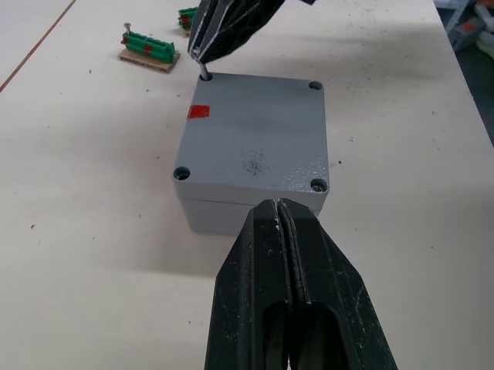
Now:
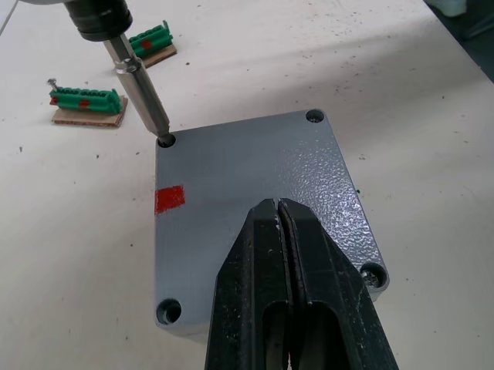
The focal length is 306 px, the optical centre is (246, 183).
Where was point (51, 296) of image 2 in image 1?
[93, 175]
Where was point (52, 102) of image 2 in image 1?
[122, 42]
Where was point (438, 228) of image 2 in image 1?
[391, 202]
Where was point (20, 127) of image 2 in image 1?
[93, 56]
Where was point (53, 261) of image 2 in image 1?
[99, 153]
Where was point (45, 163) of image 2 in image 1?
[106, 86]
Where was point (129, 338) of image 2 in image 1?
[142, 214]
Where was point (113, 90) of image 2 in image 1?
[172, 43]
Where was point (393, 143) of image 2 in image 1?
[379, 136]
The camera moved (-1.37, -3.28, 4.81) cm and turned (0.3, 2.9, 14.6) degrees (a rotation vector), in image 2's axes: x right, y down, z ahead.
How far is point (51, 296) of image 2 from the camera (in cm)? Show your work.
Match in image 1: (93, 175)
Lens distortion: small
Corrected for the turn = (93, 175) rotated by (-0.3, -2.9, -14.6) degrees = (76, 218)
Parallax in y = 218 - 296 = -78 px
Pixels from centre = 218 - 183 = 35 px
Depth = (focal length * move down - pixels from centre * move ahead) / parallax = (306 * (-3.28) - 35 * 4.81) / (-78) = (-1003.68 - 168.35) / (-78) = -1172.03 / (-78) = 15.0 cm
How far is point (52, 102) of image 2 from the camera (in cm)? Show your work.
Match in image 1: (122, 42)
Lens distortion: small
Corrected for the turn = (122, 42) rotated by (-0.3, -2.9, -14.6) degrees = (72, 79)
Parallax in y = 79 - 102 = -23 px
Pixels from centre = 79 - 183 = -104 px
Depth = (focal length * move down - pixels from centre * move ahead) / parallax = (306 * (-3.28) - (-104) * 4.81) / (-23) = (-1003.68 - (-500.24)) / (-23) = -503.44 / (-23) = 21.9 cm
